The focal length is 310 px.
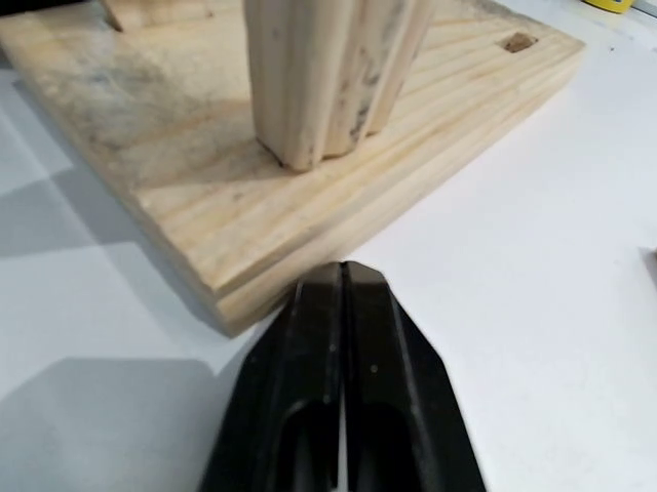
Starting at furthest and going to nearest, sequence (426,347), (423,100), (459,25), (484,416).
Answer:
(459,25), (423,100), (484,416), (426,347)

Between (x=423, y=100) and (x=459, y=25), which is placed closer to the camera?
(x=423, y=100)

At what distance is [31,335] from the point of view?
0.08 meters

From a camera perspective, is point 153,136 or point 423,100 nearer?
point 153,136

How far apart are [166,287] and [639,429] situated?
0.473 ft

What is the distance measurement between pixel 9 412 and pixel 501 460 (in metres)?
0.12

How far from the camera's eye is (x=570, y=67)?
0.18 metres

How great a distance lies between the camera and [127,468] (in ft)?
0.22

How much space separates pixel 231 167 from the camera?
0.09m

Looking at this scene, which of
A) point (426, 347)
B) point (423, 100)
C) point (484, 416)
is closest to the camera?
point (426, 347)

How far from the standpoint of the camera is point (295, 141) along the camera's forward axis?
7.9 cm

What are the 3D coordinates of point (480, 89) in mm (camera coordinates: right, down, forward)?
(63, -74, 134)

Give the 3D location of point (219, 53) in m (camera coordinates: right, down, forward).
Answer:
(-0.043, -0.079, 0.119)

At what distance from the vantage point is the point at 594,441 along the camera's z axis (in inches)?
3.33

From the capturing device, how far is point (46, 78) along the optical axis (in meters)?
0.10

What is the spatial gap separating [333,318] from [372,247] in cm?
5.1

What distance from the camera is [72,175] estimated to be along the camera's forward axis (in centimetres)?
11.2

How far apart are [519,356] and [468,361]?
1.8 cm

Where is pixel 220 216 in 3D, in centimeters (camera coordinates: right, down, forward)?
(-2.8, -1.1, 7.6)

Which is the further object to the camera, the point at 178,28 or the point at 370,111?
the point at 178,28

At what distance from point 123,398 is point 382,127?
4.16 inches

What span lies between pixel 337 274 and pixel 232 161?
4.3 cm

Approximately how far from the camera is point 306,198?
83 mm
